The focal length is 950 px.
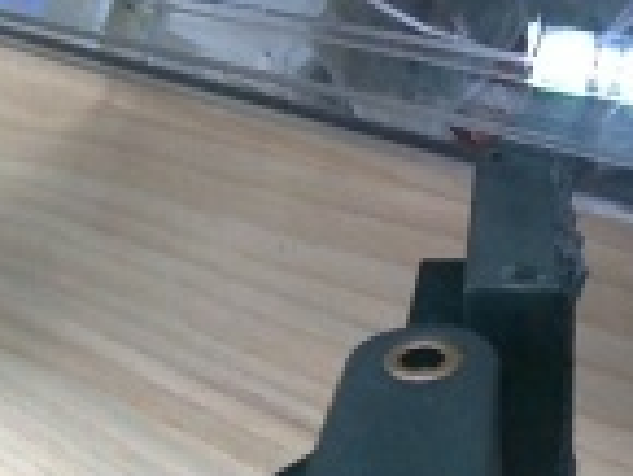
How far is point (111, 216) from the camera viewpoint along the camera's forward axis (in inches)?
11.02

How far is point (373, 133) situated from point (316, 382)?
8.4 centimetres

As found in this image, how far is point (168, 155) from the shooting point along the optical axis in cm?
28.7

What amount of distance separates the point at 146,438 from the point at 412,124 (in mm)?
113

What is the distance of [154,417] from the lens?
8.91 inches

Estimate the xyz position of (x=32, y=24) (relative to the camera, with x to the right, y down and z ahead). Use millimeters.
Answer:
(-53, -42, 197)

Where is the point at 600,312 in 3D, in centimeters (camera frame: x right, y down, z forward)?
(5.9, 1.6, 19.2)

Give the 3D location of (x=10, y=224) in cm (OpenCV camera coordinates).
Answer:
(-8.4, -0.5, 29.6)

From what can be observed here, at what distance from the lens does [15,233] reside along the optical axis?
0.293 m

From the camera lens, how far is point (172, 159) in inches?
11.24

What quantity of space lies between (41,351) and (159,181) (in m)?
0.055

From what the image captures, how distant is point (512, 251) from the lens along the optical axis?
0.081 metres

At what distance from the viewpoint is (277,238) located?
0.246 metres

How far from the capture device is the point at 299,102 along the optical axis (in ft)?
0.496

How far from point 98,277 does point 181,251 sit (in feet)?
0.076

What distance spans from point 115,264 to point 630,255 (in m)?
0.136

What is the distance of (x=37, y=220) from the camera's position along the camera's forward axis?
0.293m

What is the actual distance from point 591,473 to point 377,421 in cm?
12.0
